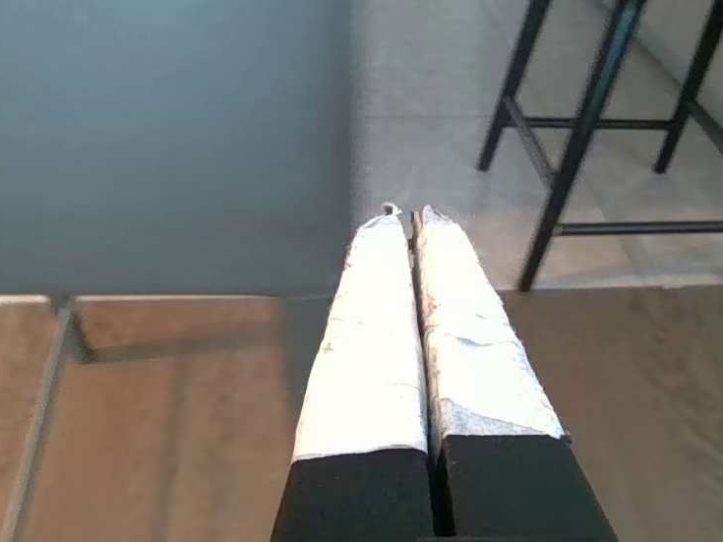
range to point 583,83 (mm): 1708
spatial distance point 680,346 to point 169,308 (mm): 831
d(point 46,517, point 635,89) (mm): 1626
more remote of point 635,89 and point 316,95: point 635,89
